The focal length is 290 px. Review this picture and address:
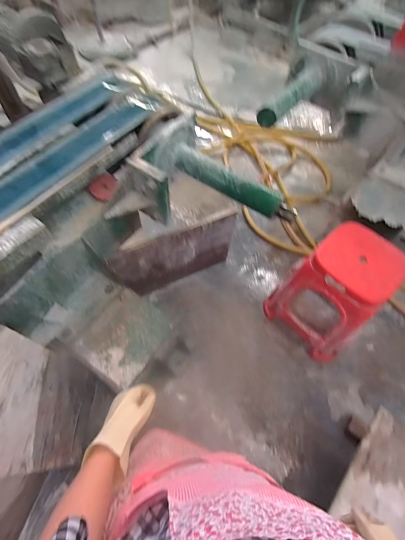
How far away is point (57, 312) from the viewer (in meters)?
0.916

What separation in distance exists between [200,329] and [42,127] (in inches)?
38.02

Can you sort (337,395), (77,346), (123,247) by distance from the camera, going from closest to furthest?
(77,346), (123,247), (337,395)

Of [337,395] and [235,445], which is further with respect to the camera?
[337,395]

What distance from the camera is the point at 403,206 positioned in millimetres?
1302

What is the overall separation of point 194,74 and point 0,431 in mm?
2608

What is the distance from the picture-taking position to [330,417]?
119.0 centimetres

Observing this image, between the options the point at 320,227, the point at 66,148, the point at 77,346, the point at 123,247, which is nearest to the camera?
the point at 66,148

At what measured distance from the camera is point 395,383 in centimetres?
128.4

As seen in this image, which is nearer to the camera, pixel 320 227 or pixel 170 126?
pixel 170 126

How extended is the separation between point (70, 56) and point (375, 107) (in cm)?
119.1

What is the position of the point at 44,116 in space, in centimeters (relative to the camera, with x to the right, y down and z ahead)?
(-49.7, -48.5, 90.5)

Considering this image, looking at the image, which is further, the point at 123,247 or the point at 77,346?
the point at 123,247

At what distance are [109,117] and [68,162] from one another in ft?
0.671

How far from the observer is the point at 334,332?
3.748 ft

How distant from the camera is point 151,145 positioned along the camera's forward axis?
88.6 centimetres

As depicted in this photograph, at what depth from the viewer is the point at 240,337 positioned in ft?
4.389

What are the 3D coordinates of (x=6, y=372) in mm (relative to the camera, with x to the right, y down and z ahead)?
(-468, 244, 685)

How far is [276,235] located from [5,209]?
130.3 centimetres

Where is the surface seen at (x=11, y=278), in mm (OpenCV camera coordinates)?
(-491, 21, 739)

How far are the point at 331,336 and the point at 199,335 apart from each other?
22.06 inches

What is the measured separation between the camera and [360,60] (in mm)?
1258

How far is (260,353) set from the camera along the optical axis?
4.269ft
